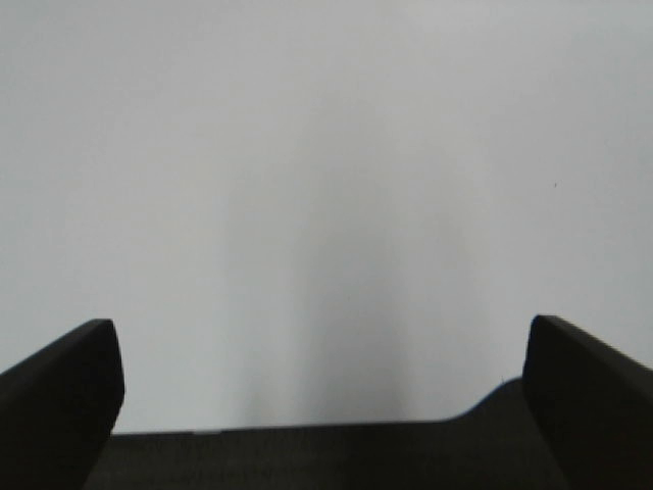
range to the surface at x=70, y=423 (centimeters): 9.8
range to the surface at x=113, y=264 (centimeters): 32.9
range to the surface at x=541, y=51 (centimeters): 39.2
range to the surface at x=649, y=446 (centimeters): 8.0
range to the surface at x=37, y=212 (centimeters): 34.3
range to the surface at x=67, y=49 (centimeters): 39.0
